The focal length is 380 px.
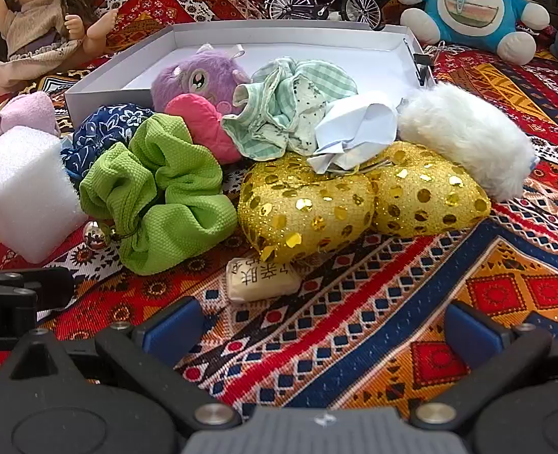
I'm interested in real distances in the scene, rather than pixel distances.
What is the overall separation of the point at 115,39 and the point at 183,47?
6.28 inches

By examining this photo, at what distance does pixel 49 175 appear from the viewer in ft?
0.554

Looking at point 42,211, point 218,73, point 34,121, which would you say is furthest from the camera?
point 34,121

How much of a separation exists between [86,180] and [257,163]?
86mm

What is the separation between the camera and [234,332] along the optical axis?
0.150 m

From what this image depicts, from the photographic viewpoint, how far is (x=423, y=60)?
0.283 metres

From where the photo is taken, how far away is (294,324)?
5.94 inches

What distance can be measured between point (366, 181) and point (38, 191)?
0.161 m

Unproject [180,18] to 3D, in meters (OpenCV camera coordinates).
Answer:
(-0.162, -0.319, 0.515)

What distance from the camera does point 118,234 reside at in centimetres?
16.8

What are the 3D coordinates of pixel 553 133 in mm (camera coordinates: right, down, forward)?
(239, -82, 264)

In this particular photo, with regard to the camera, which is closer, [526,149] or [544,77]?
[526,149]

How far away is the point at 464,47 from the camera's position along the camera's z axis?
446 millimetres

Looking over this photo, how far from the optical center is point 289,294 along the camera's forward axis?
16.2 centimetres

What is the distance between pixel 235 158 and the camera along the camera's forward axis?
7.53 inches

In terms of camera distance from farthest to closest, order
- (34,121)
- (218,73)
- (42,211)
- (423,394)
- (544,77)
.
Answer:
(544,77), (34,121), (218,73), (42,211), (423,394)

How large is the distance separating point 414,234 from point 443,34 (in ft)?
1.422

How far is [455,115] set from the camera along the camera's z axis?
157 mm

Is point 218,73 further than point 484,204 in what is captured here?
Yes

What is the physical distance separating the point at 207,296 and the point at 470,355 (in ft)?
0.359

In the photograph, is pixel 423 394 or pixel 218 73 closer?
pixel 423 394

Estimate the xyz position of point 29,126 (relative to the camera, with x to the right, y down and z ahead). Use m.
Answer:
(-0.190, -0.072, 0.235)

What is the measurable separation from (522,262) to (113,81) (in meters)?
0.376
